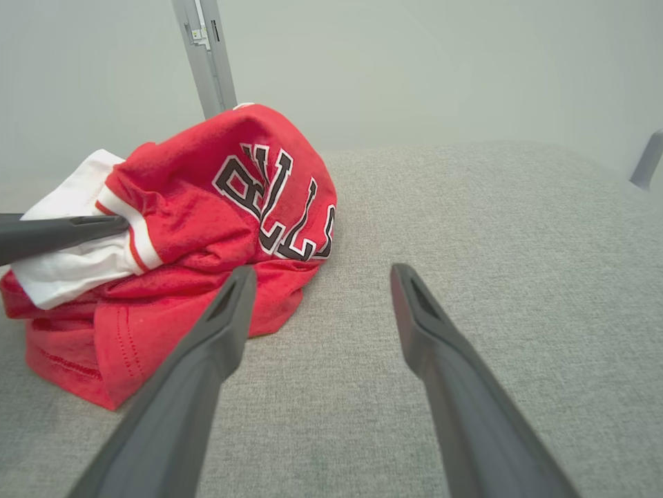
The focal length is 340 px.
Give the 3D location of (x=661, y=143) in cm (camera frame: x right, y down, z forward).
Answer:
(76.1, -24.3, 79.5)

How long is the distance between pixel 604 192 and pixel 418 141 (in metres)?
0.48

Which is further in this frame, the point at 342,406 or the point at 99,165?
the point at 99,165

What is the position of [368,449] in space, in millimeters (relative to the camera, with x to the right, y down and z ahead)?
(17, 93, 158)

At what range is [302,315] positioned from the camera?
214 millimetres

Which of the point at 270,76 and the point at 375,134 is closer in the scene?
the point at 270,76

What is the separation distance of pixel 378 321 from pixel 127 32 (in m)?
0.72

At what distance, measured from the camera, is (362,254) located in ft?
0.85

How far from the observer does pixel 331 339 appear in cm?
20.1

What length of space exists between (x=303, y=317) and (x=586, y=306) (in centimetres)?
17.7

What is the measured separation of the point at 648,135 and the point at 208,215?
1.03m

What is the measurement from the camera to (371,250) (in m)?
0.26

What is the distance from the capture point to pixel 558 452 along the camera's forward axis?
0.16m

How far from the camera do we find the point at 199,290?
199mm

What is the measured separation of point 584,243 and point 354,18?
57.4 centimetres

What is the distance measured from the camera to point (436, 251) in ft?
0.85

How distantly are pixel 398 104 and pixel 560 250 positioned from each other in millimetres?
558

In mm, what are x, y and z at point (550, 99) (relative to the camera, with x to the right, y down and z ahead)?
(465, -317, 737)

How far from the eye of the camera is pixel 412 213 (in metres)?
0.30

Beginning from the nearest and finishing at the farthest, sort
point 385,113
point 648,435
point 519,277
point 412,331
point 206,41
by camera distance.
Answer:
point 412,331
point 648,435
point 519,277
point 206,41
point 385,113

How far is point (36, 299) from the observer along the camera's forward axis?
0.561 ft

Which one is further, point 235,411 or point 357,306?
point 357,306

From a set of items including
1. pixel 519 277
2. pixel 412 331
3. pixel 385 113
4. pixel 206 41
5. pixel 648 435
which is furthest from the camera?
pixel 385 113
